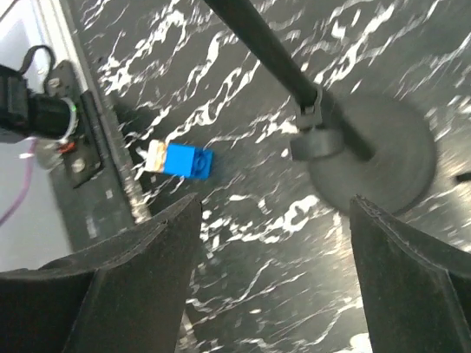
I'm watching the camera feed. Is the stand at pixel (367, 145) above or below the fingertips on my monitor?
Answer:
The stand at pixel (367, 145) appears above the fingertips in the photo.
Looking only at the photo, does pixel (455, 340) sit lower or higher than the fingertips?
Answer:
Pixel (455, 340) is lower in the photo.
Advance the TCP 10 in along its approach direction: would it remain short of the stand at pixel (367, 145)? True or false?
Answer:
false
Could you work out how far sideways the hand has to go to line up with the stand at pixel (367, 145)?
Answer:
0.082 m to the right, roughly.
